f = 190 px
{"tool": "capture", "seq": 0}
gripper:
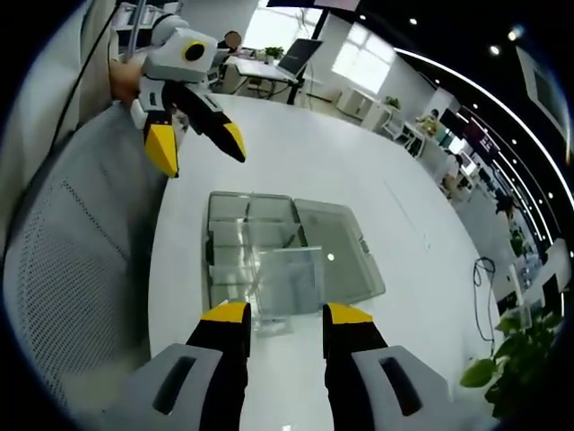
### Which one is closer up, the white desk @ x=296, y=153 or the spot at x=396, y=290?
That would be the spot at x=396, y=290.

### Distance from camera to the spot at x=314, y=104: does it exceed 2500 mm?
yes

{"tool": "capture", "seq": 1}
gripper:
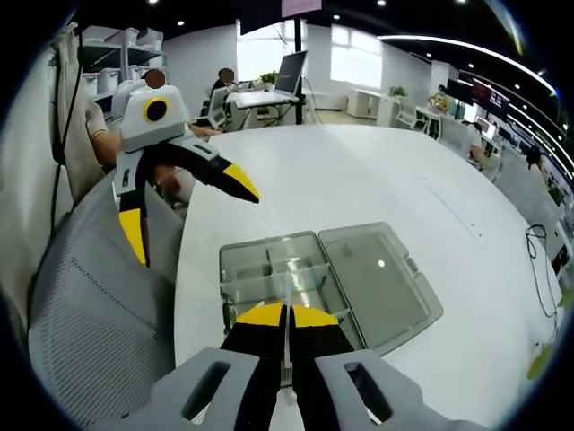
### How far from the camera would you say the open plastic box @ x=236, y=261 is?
About 224 mm.

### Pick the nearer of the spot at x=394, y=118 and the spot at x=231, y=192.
The spot at x=231, y=192 is closest.

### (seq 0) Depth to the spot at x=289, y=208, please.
Depth: 278 mm.

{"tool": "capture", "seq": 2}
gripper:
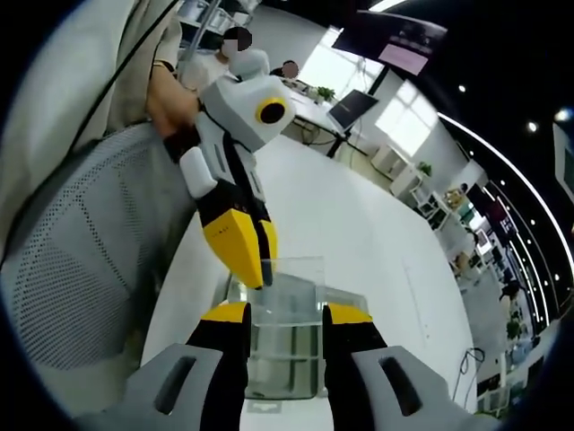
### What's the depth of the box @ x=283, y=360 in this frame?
It's about 200 mm away.

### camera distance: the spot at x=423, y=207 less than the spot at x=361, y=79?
yes

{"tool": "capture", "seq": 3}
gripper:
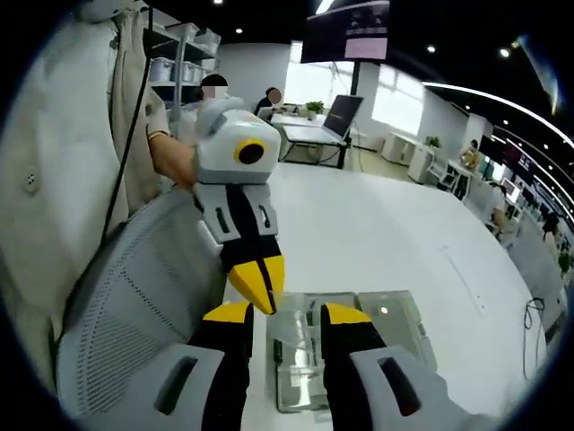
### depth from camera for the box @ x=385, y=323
It's 227 mm away.

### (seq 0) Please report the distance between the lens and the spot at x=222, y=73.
2089 mm, roughly.

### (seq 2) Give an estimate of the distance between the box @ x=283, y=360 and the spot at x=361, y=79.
~4994 mm

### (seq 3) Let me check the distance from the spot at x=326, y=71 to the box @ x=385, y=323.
They're about 4928 mm apart.

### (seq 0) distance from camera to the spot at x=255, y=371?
The spot at x=255, y=371 sits about 156 mm away.

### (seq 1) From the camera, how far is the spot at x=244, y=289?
I'd say 186 mm.

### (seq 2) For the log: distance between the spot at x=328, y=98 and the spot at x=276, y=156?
2912 mm or so.

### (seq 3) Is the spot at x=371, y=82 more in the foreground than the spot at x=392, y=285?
no

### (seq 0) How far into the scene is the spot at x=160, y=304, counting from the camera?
It's 166 mm away.

